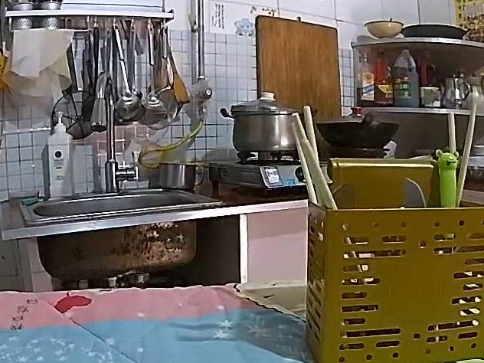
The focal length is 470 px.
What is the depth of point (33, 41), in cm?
127.5
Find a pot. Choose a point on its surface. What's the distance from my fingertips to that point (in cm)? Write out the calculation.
Where the fingertips would meet: at (227, 360), depth ≈ 13.1 cm
Pot: at (260, 123), depth ≈ 146.9 cm
Forward = object depth - fingertip depth = 146.9 - 13.1 = 133.8 cm
Right of the fingertips ≈ 10.1 cm
Down from the fingertips ≈ -39.2 cm
Total distance = √(forward² + right² + down²) = √(133.8² + 10.1² + (-39.2)²) = 139.8 cm
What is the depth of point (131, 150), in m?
1.615
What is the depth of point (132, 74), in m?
1.535
